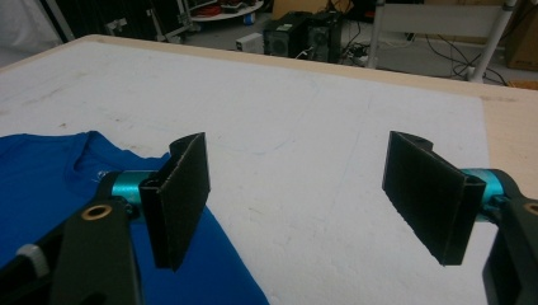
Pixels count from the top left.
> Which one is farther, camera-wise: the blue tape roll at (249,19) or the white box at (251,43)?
the blue tape roll
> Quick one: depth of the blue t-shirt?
~281 millimeters
